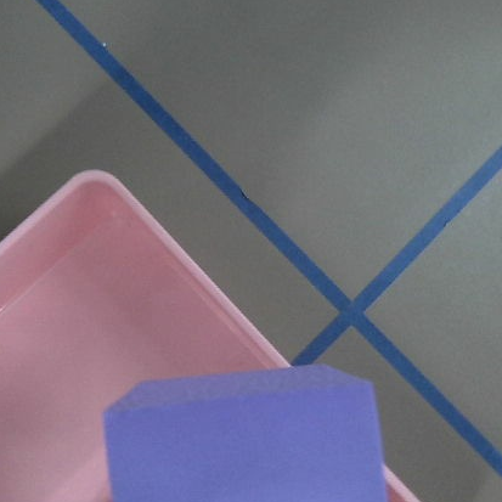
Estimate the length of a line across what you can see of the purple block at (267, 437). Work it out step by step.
True size ≈ 6.5 cm
Edges: (106, 437), (379, 437)
Size in the image = 379 − 106 = 273 px
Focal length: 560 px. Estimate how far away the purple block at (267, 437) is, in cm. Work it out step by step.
Depth = focal length × true size ÷ size in the image = 560 × 6.5 ÷ 273 = 13.3 cm
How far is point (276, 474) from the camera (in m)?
0.13
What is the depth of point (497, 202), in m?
0.35
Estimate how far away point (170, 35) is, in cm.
35.0
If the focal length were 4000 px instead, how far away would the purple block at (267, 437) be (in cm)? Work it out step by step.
Depth = focal length × true size ÷ size in the image = 4000 × 6.5 ÷ 273 = 95.2 cm
